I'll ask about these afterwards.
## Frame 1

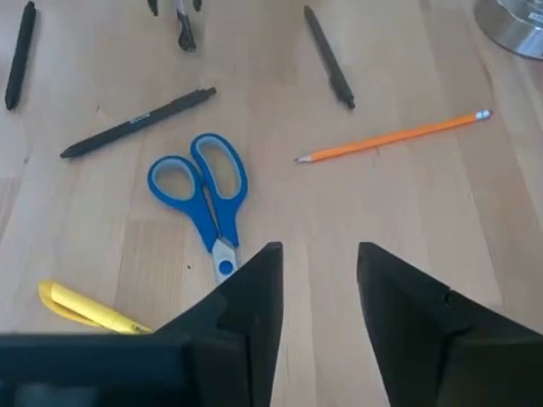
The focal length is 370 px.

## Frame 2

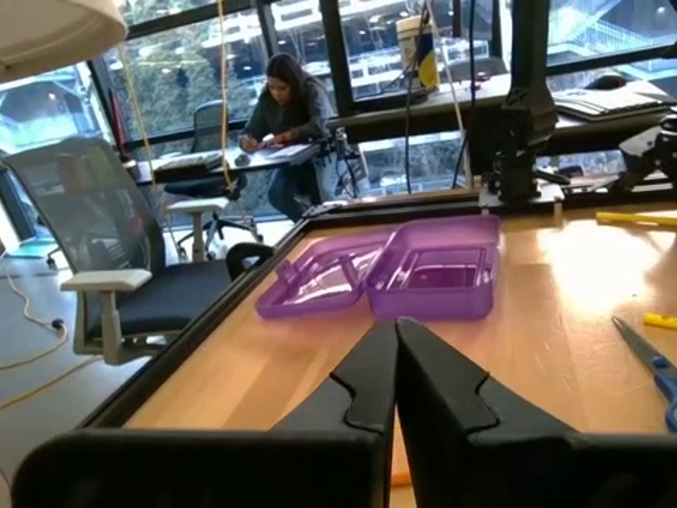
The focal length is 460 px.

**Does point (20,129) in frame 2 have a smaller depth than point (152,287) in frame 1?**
No

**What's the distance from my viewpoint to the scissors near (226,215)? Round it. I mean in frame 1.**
0.29 m

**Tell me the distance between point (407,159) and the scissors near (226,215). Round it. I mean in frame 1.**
0.16 m

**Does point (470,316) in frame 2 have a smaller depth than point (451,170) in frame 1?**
No

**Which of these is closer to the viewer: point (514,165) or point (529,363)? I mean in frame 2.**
Point (529,363)

